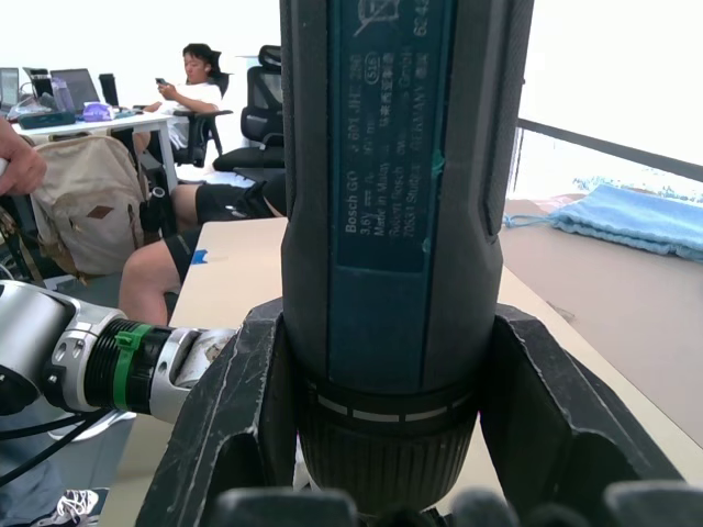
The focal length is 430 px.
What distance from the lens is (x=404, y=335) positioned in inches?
2.59

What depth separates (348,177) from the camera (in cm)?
6.1

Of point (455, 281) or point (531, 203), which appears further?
point (531, 203)

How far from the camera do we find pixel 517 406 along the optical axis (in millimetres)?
68

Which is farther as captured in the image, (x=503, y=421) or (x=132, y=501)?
(x=132, y=501)

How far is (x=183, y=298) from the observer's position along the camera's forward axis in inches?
18.73

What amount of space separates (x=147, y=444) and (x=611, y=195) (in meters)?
0.729

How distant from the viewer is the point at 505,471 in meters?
0.073

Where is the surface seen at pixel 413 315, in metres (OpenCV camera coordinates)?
(0.009, 0.008, 0.064)

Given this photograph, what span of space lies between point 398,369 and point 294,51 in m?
0.050

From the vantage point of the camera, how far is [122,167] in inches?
47.09

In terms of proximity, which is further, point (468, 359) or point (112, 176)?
point (112, 176)

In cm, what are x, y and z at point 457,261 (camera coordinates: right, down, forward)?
(1.5, 0.0, 6.2)

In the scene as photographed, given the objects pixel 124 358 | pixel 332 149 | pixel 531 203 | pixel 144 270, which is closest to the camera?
pixel 332 149

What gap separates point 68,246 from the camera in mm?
1202

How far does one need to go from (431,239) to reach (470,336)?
0.062ft

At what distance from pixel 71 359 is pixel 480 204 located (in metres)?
0.266

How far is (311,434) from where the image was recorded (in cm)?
8.3

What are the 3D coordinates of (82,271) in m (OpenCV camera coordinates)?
(-0.796, 0.039, 1.271)

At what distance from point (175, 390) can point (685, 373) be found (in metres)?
0.386

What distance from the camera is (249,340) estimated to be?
71 millimetres

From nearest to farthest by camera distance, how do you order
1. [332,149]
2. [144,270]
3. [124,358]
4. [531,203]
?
1. [332,149]
2. [124,358]
3. [531,203]
4. [144,270]
